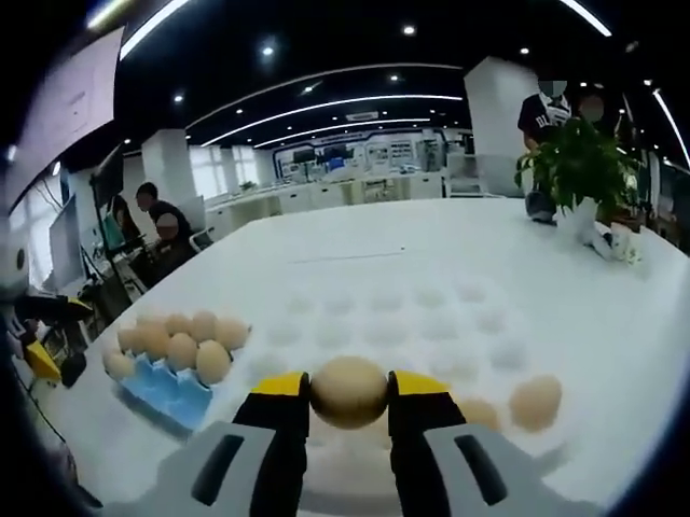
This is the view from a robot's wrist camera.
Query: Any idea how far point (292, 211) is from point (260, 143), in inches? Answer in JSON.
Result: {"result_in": 182.6}
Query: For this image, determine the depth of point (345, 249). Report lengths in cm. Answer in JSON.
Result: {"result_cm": 51.5}
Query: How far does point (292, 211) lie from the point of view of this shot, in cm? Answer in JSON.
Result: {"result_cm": 271.5}
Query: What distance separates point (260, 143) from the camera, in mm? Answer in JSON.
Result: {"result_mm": 5703}
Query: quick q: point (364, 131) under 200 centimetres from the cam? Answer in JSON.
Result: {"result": false}
